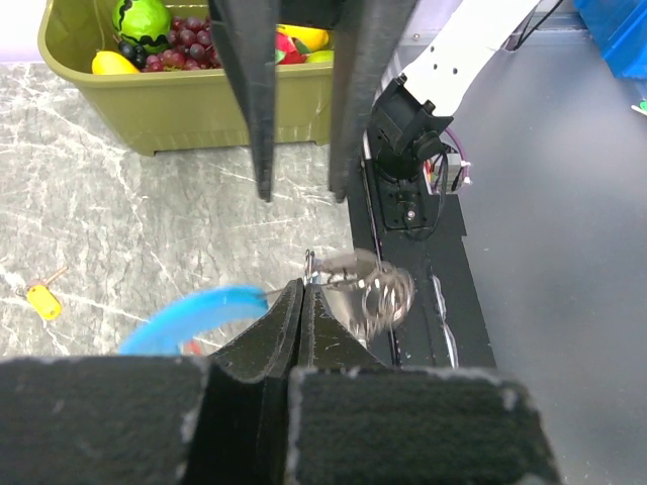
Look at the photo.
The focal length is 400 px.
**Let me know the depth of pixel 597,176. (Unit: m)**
0.60 m.

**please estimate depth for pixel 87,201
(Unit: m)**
0.54 m.

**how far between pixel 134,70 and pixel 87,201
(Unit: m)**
0.19 m.

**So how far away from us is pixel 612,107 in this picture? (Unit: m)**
0.66 m.

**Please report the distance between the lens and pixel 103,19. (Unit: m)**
0.56 m.

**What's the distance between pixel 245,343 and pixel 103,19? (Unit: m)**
0.66 m.

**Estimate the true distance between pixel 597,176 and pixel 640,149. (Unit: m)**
0.10 m.

